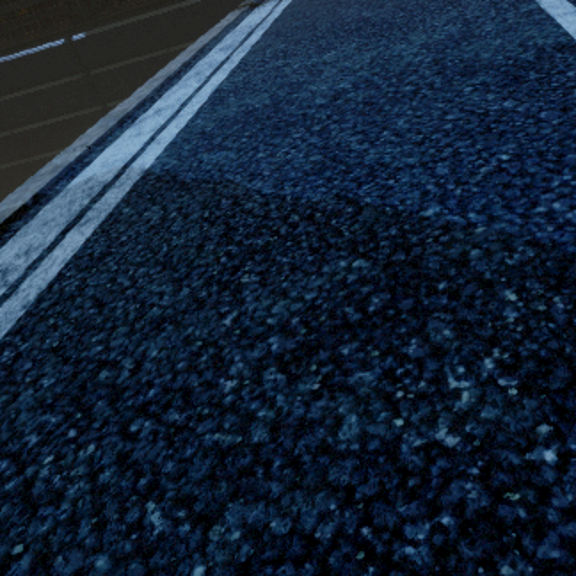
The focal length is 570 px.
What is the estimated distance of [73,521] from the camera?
1.49 meters

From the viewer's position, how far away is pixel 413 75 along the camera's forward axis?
12.8 feet

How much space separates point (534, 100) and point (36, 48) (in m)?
18.7

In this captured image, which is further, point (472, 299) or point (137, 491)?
point (472, 299)

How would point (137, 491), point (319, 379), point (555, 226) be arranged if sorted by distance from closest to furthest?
1. point (137, 491)
2. point (319, 379)
3. point (555, 226)

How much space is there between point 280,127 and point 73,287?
1.76m

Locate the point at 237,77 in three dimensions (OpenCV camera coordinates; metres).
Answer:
(-0.41, -1.89, 5.56)

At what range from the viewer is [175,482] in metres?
1.48

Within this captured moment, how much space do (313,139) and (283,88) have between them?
4.74ft

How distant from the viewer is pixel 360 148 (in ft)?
10.1

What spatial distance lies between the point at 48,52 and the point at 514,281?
1953 centimetres

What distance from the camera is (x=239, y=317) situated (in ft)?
6.74

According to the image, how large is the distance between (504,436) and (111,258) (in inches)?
85.2

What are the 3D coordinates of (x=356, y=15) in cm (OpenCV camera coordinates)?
(79, -290, 644)

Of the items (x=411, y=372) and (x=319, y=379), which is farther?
(x=319, y=379)

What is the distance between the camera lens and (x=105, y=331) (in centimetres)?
229

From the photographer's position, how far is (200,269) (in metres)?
2.48

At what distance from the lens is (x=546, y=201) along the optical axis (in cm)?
202

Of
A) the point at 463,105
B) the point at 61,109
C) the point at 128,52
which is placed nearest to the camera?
the point at 463,105

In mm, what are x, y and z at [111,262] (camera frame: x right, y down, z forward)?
(-807, -102, 2848)

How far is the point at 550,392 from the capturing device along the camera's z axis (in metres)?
1.29

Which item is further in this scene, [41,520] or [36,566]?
[41,520]

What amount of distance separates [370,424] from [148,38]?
1830cm
